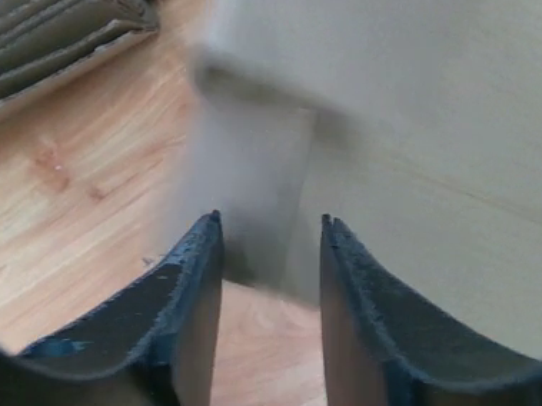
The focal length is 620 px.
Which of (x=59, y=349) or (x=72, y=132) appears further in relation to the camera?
(x=72, y=132)

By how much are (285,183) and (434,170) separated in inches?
2.13

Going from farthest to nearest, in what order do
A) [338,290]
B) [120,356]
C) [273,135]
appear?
[273,135]
[338,290]
[120,356]

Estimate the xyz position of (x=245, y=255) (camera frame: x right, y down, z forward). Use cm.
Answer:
(-0.6, 1.3, 15.3)

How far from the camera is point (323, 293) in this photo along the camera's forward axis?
12.5 centimetres

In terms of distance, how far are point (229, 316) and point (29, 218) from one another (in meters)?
0.115

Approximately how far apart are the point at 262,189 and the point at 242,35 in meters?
0.039

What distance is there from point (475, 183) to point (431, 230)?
21 mm

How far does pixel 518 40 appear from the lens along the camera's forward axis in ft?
0.611

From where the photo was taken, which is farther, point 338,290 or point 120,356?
point 338,290

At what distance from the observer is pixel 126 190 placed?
0.968 ft

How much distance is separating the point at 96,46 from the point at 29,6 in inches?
1.17

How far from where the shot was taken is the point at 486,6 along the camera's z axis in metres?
0.180

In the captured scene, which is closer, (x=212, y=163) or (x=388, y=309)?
(x=388, y=309)

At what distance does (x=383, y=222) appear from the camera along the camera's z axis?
0.179 metres

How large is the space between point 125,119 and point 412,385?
26.7 centimetres

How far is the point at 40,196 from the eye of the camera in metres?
0.307

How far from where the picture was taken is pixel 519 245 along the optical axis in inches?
7.83

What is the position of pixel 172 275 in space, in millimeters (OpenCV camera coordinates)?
(-16, 12, 105)

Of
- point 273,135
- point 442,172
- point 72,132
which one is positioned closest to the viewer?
point 273,135

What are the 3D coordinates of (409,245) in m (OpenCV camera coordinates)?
(0.041, 0.012, 0.184)

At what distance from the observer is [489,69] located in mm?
184

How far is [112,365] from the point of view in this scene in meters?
0.067
